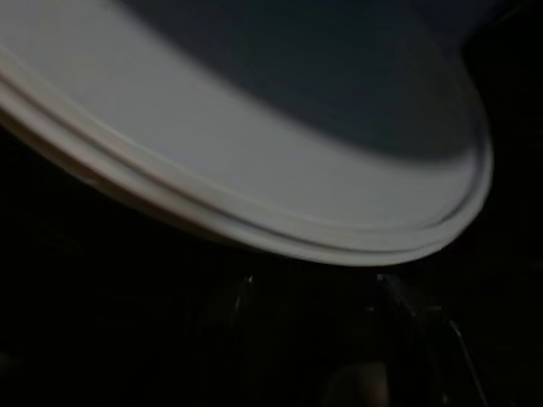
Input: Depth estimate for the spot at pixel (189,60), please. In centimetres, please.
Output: 14.7 cm
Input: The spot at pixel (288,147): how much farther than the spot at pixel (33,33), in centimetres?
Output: 3.0 cm
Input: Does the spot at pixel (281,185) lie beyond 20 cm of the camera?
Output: no
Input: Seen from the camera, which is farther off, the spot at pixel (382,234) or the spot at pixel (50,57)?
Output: the spot at pixel (382,234)
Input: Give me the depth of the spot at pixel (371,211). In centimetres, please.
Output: 15.8 cm
